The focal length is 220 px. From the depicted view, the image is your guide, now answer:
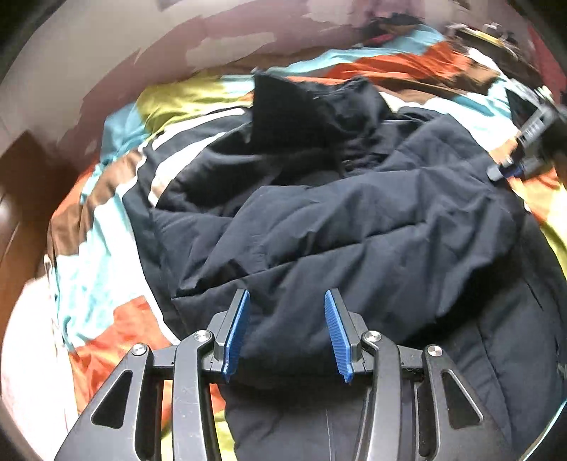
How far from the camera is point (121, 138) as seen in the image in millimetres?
472

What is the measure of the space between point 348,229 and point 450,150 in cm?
18.7

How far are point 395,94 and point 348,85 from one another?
0.212 meters

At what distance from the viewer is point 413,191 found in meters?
0.152

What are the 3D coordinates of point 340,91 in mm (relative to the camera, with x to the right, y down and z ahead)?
(80, -211, 254)

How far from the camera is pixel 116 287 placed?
9.76 inches

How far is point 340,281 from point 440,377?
0.088 metres

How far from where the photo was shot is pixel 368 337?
72 millimetres

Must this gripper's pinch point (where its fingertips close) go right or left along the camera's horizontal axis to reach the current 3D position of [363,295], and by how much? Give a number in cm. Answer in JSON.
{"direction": "right", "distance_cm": 4.8}

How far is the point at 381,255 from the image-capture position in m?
0.134

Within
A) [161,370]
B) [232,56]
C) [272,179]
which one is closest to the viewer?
[161,370]

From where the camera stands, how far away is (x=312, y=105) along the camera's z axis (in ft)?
0.682

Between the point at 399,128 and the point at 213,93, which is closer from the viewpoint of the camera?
the point at 399,128

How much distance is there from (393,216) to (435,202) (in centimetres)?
4.8

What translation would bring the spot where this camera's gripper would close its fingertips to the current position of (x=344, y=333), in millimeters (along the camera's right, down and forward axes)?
(23, 2, -54)

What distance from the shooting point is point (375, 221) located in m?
0.146

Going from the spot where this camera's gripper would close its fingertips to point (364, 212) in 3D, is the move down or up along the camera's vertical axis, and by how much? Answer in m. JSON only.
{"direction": "up", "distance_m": 0.053}

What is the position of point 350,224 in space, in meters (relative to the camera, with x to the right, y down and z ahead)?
(0.045, -0.010, 0.146)

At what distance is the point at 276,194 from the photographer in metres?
0.175

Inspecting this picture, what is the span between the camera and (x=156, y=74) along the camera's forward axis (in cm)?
55.8

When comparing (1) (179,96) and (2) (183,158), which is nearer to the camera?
(2) (183,158)

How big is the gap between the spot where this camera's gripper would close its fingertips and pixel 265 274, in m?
0.018

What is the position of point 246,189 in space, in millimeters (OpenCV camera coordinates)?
(-41, -53, 228)

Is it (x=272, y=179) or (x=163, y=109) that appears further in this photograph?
(x=163, y=109)

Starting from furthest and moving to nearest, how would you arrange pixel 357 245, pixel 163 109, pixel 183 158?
pixel 163 109 > pixel 183 158 > pixel 357 245

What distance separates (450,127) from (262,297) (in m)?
0.295

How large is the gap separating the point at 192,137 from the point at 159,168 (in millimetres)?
81
